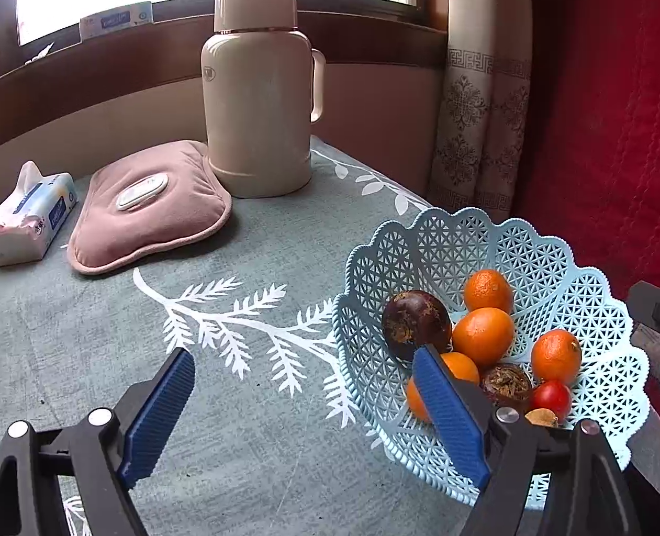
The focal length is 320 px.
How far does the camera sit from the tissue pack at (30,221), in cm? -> 22.6 cm
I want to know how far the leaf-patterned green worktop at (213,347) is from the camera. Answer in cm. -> 19.4 cm
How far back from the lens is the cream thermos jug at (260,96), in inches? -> 11.1 in
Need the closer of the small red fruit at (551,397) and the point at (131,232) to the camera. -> The small red fruit at (551,397)
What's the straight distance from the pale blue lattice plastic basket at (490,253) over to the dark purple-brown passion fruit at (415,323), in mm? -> 118 mm
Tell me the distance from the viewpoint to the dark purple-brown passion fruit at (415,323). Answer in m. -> 0.166 m
